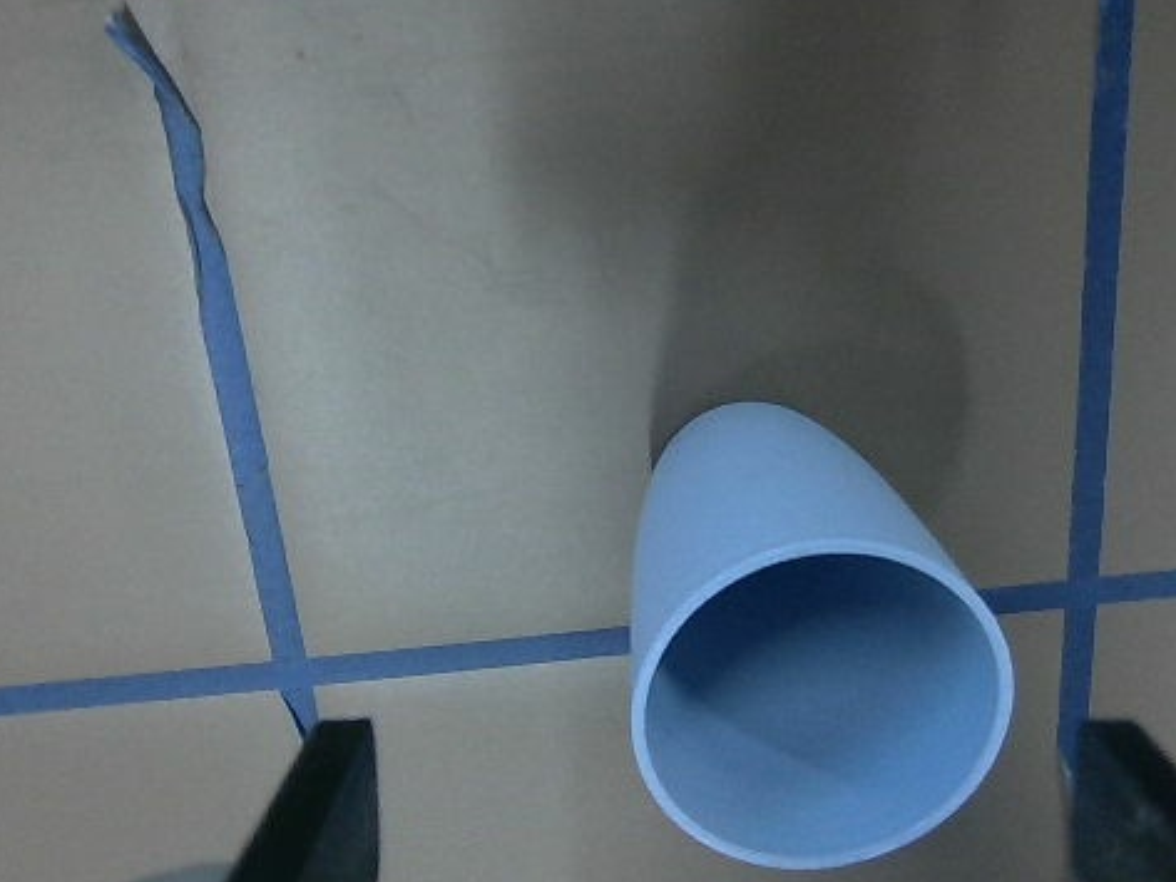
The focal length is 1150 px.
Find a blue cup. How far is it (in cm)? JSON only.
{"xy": [824, 672], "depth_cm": 27.3}
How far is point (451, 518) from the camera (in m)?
0.329
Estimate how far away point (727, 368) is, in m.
0.320
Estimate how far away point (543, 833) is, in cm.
37.0
